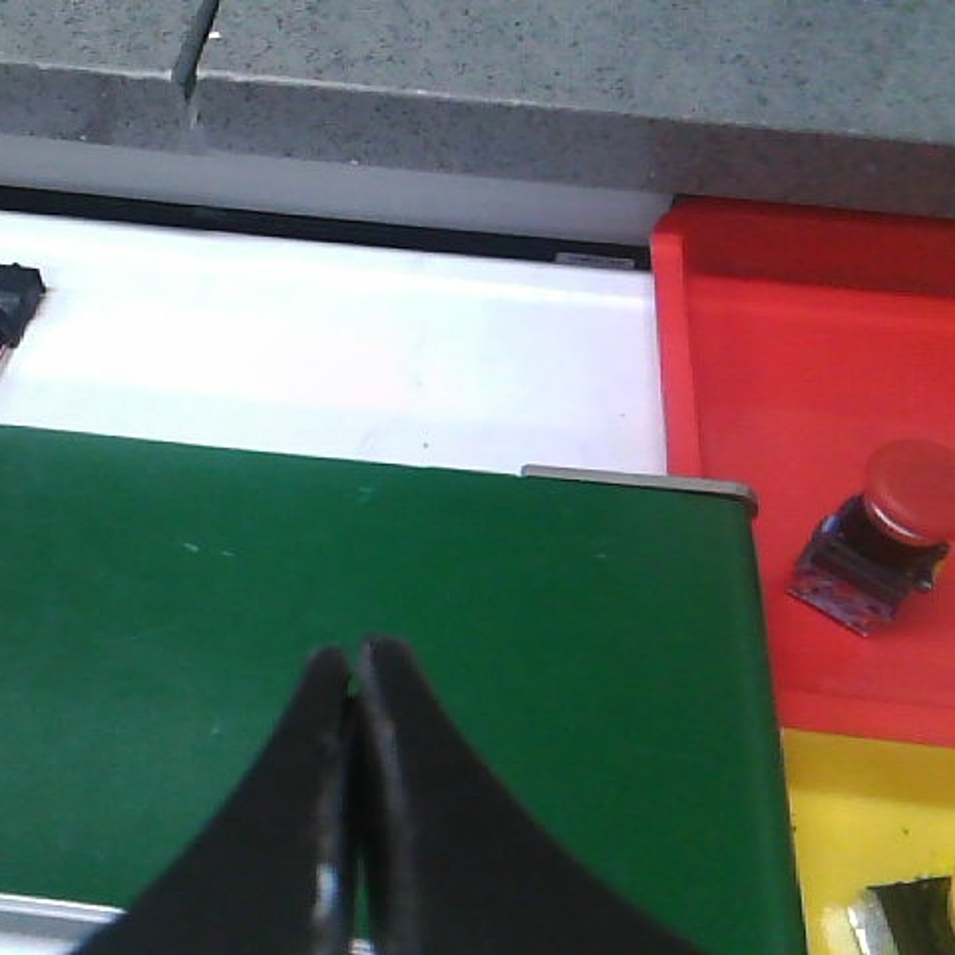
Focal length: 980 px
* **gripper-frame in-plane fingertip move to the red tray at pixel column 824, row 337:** right by 0.217 meters; down by 0.039 meters
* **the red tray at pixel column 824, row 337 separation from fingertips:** 0.418 meters
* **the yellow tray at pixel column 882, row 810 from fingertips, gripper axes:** right by 0.180 meters; down by 0.163 meters; forward by 0.179 meters
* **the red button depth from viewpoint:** 0.323 meters
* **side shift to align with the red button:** right by 0.184 meters
